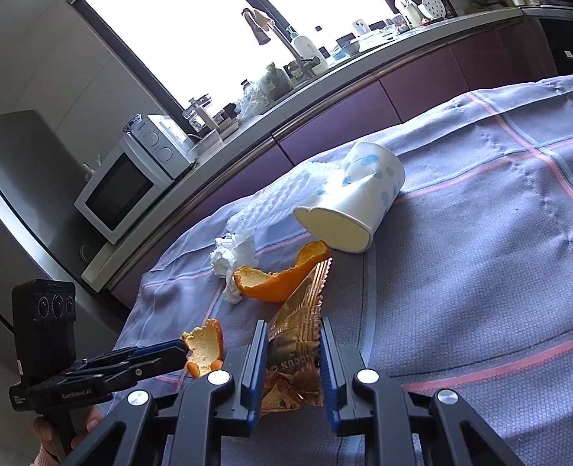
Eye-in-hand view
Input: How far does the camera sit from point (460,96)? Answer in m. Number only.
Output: 0.250
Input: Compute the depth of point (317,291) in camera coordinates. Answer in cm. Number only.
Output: 12.6
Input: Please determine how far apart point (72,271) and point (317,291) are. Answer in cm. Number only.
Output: 94.8
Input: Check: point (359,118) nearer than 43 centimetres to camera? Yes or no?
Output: no
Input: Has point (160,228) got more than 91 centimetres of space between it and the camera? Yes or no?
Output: no
